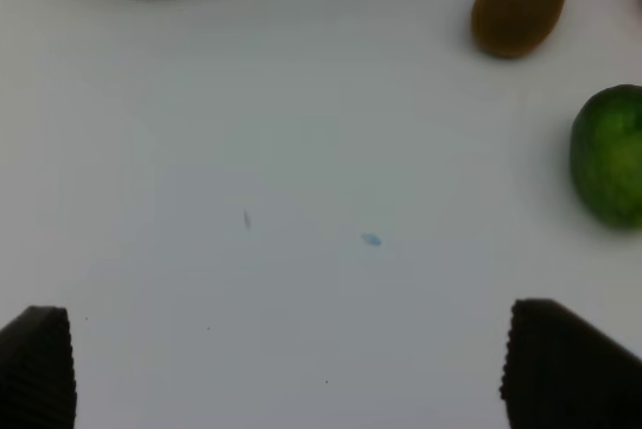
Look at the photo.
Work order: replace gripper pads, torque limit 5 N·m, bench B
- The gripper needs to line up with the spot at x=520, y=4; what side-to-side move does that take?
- 160 mm right
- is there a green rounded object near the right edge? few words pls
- Yes, there is.
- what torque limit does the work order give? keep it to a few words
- 5 N·m
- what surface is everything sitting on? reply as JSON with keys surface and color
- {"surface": "smooth flat surface", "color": "white"}
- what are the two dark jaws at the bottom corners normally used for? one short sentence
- They are used to grip and pick up objects.
